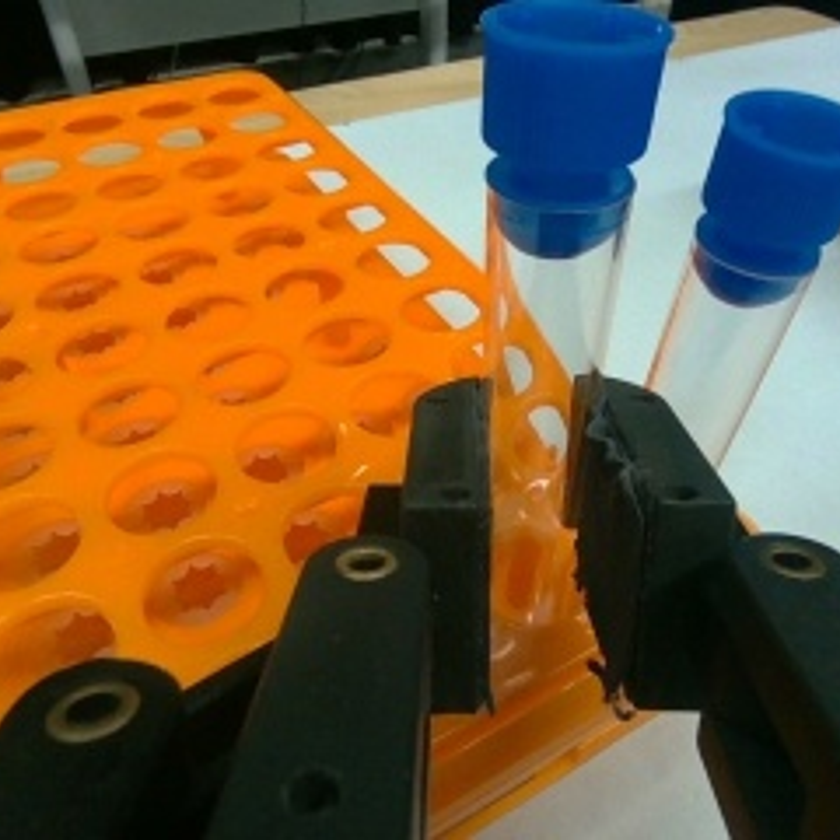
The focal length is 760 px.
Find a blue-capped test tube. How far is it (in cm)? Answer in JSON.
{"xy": [799, 148], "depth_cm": 7.8}
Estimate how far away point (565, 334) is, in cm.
7.1
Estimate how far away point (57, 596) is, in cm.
11.4
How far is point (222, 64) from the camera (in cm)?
193.9
